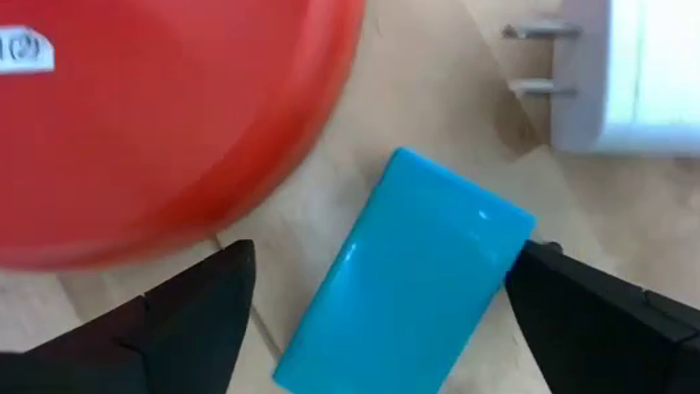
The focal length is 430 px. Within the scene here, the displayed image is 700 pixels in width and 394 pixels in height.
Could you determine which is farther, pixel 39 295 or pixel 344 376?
pixel 39 295

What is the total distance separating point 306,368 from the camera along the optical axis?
0.105 meters

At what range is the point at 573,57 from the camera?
10.1 centimetres

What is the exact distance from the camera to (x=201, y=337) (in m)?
0.077

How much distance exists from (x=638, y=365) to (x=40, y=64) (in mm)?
124

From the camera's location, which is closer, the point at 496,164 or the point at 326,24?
the point at 326,24

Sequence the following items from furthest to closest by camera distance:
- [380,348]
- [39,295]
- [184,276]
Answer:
[39,295], [380,348], [184,276]

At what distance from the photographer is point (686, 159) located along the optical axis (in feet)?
0.369

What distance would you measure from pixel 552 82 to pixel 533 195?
29mm

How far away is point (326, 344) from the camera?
10.5 centimetres

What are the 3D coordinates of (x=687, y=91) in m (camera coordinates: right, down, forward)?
(0.067, -0.021, 0.086)

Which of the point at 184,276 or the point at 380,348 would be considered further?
the point at 380,348

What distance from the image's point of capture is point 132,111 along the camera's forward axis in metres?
0.092

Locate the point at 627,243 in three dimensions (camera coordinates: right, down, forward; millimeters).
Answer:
(74, 13, 116)

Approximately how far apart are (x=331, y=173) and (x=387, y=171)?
0.071 ft

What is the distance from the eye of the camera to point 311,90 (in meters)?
0.095

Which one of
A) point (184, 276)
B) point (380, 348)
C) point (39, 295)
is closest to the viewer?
point (184, 276)

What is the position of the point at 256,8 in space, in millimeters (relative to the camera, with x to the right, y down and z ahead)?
(-20, -39, 90)

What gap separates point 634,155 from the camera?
114 millimetres

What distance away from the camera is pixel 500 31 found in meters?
0.115

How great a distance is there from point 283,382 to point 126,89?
75mm

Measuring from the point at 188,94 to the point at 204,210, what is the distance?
0.083 ft
